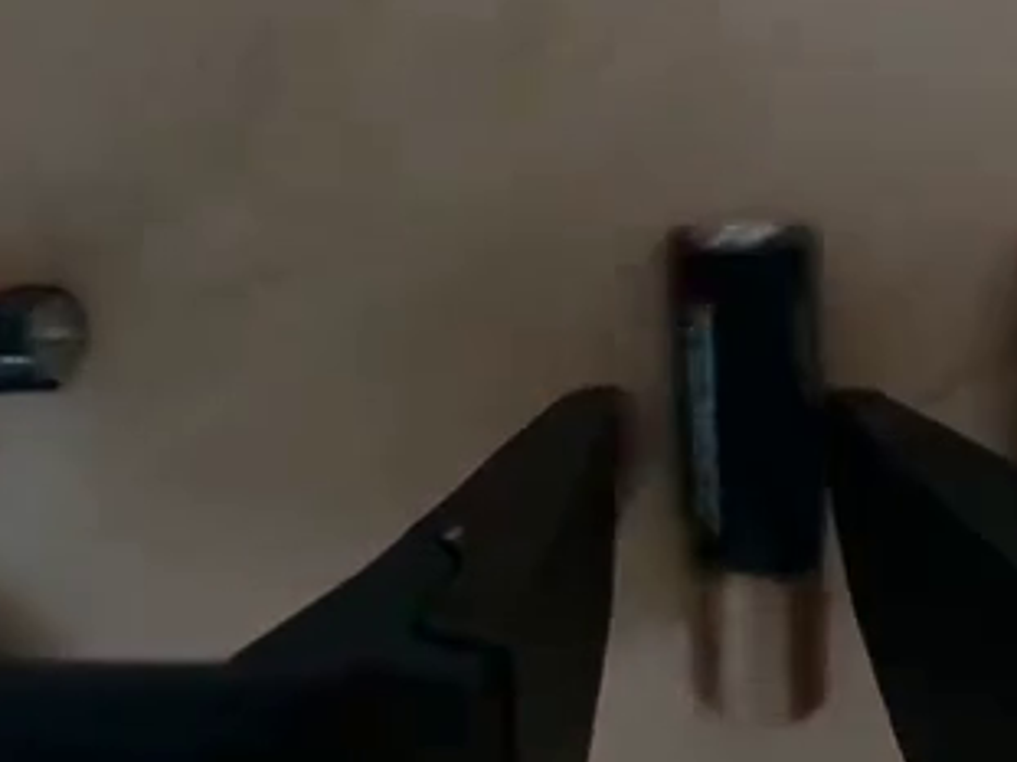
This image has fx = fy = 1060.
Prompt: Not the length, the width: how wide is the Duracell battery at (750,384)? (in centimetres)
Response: 1.3 cm

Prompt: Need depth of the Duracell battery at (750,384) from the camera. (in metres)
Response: 0.102 m

